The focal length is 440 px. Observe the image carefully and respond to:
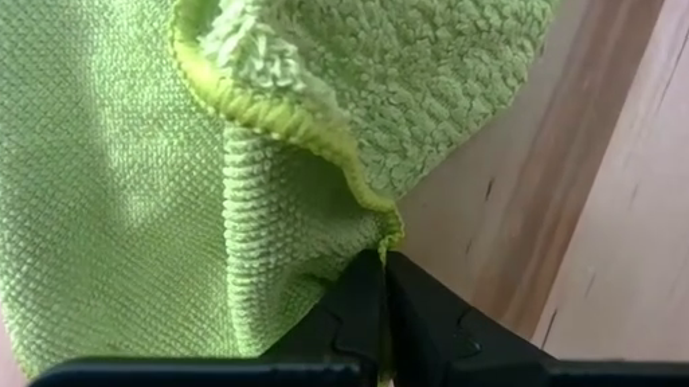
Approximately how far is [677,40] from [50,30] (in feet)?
0.481

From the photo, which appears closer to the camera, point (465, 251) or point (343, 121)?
point (343, 121)

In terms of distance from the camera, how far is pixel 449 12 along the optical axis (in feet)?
0.288

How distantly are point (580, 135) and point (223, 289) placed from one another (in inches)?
3.75

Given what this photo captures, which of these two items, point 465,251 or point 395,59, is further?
point 465,251

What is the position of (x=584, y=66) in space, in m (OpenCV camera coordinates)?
(0.058, -0.031, 0.104)

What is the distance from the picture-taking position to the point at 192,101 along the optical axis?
0.330 ft

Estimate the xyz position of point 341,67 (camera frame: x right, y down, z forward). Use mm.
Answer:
(-1, -25, 86)

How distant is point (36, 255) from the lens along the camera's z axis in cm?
10.1

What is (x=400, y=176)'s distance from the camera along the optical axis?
0.314ft

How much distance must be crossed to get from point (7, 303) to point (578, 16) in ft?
0.496

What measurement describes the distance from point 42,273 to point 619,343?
0.463 feet

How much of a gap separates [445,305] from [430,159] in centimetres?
3.6

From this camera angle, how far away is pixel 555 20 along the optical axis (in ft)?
0.341

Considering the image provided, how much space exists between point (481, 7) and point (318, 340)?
73 millimetres

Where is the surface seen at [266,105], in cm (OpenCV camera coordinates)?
(-1.4, -1.6, 7.8)

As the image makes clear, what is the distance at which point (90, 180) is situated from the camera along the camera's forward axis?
104mm

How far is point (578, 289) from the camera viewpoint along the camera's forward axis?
107mm

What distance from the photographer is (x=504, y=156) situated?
0.107m

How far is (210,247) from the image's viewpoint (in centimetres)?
10.6

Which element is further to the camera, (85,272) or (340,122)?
(85,272)
